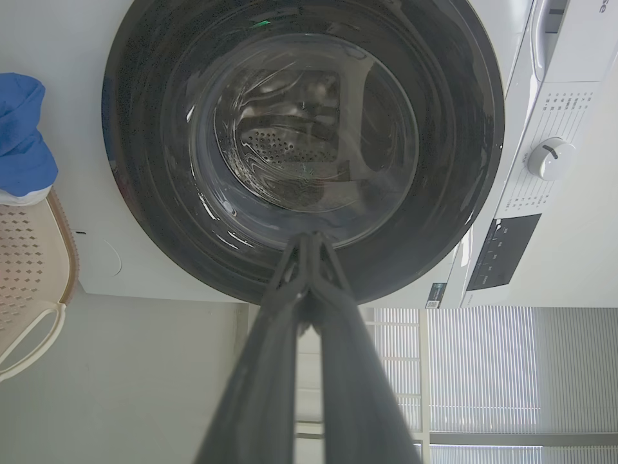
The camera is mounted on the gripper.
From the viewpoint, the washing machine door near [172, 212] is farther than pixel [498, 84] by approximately 10.7 centimetres.
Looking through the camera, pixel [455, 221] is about 42.6 centimetres away.
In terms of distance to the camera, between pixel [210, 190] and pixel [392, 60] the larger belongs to pixel [210, 190].
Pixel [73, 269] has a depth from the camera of 45.9 centimetres.
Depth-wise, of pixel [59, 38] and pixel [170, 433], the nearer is pixel [59, 38].
